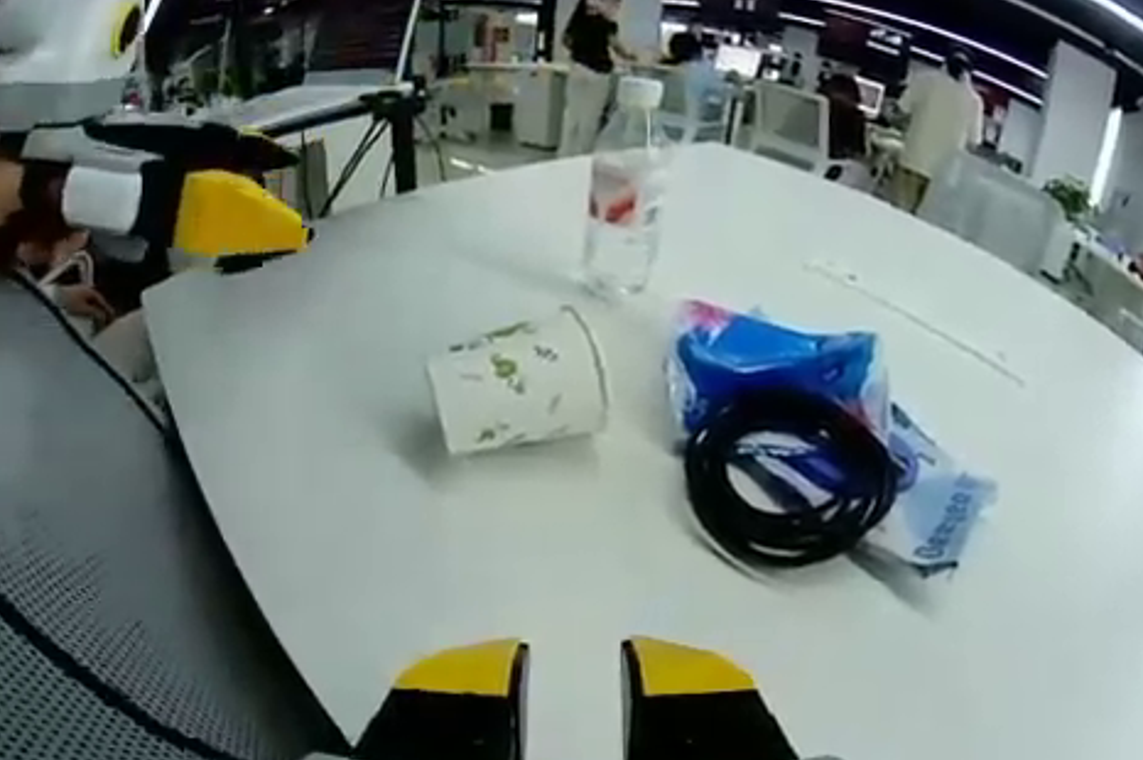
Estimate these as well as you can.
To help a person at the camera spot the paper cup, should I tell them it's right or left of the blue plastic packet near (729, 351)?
left
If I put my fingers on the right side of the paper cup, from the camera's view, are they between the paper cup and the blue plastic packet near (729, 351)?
yes
